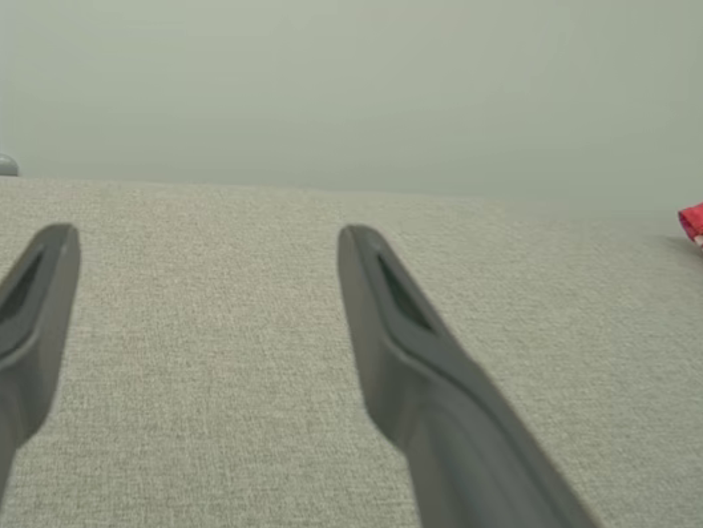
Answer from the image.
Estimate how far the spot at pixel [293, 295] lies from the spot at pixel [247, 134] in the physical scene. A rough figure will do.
Around 428 millimeters
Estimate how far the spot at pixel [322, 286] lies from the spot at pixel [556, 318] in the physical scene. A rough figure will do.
Around 135 millimeters
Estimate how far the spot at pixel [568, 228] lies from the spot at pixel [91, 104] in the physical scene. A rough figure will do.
Around 482 millimeters
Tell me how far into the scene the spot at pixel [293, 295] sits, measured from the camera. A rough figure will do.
Around 370 millimeters
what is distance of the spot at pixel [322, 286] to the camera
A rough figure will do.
Around 388 millimeters
